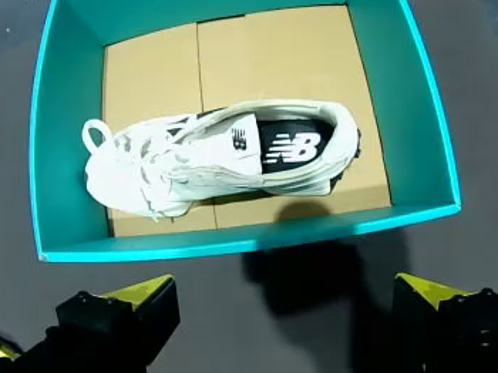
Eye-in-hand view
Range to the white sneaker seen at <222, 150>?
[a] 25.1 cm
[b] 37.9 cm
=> [a]
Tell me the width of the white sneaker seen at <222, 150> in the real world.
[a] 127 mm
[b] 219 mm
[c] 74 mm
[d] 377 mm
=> [c]
